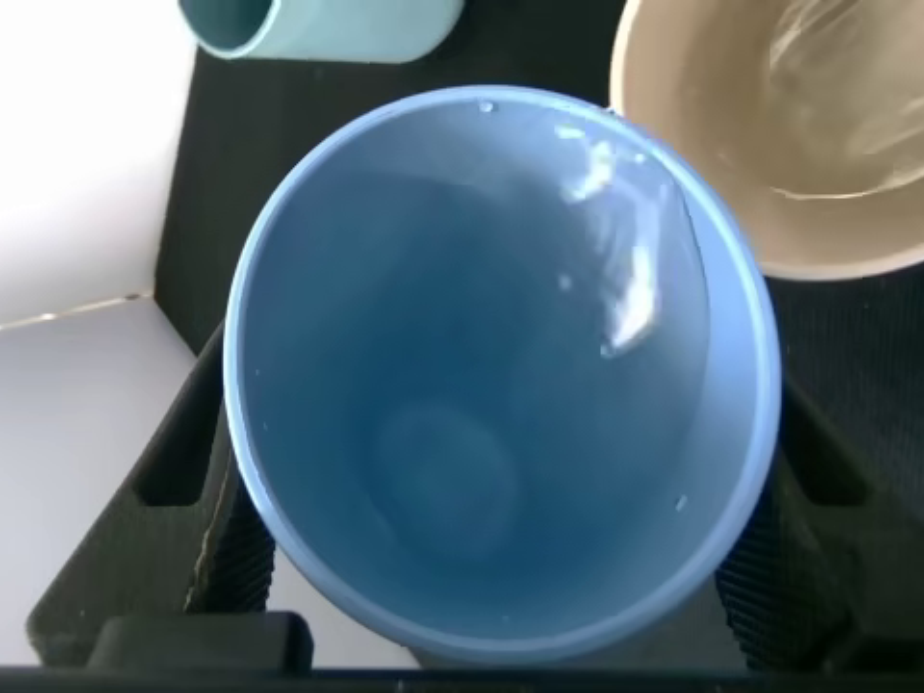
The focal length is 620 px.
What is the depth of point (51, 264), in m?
0.467
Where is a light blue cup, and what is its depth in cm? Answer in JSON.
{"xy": [291, 29], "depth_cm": 20.9}
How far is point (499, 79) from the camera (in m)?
0.263
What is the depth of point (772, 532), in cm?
8.0
